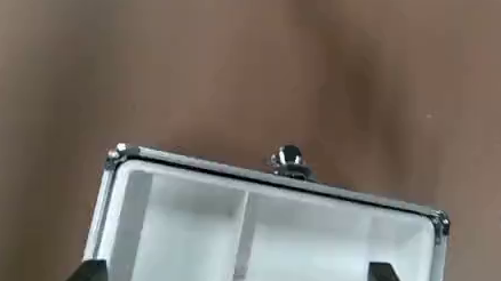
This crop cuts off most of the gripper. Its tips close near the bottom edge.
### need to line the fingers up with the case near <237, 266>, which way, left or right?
Left.

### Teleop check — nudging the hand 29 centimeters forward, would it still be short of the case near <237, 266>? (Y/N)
N.

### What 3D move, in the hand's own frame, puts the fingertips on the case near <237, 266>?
1.4 centimeters left, 7.4 centimeters down, 16.1 centimeters forward.

